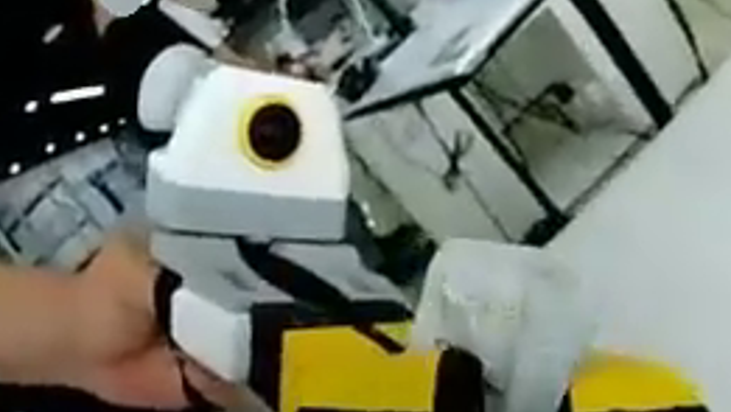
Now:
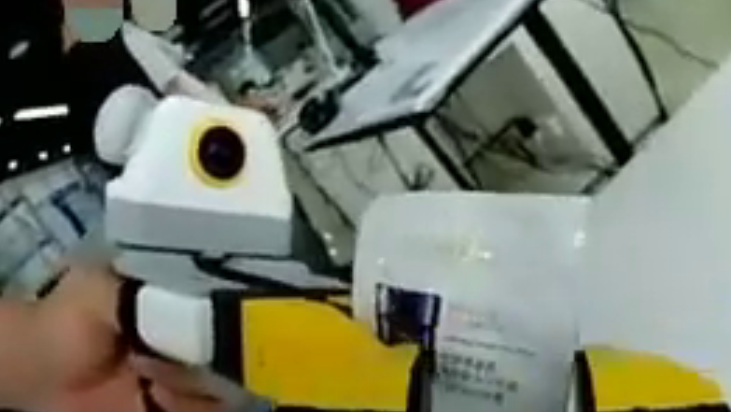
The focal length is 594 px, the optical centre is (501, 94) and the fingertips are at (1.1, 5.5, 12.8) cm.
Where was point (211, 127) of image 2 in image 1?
[264, 105]
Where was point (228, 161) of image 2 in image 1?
[281, 141]
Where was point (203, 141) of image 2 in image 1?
[253, 120]
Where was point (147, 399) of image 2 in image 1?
[183, 377]
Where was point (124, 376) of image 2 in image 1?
[161, 352]
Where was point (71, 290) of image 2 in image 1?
[109, 267]
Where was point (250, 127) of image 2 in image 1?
[307, 103]
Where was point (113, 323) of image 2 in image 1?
[149, 307]
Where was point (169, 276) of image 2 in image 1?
[205, 273]
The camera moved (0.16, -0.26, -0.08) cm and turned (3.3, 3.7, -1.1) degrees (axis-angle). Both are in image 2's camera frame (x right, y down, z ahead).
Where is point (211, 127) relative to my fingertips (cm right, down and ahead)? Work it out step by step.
Same point in image 1: (264, 105)
Lens distortion: too large to triangulate
Estimated depth ≈ 22.0 cm
Right of the camera ≈ -11.7 cm
Down from the camera ≈ 1.4 cm
Offset = (right, down, depth) − fingertips = (-11.7, 1.4, 22.0) − (1.1, 5.5, 12.8) = (-12.8, -4.1, 9.2) cm
Between the fingers? no
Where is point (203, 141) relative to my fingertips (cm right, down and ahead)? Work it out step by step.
Same point in image 1: (253, 120)
Lens distortion: too large to triangulate
Estimated depth ≈ 21.9 cm
Right of the camera ≈ -12.1 cm
Down from the camera ≈ 1.9 cm
Offset = (right, down, depth) − fingertips = (-12.1, 1.9, 21.9) − (1.1, 5.5, 12.8) = (-13.2, -3.6, 9.1) cm
Between the fingers? no
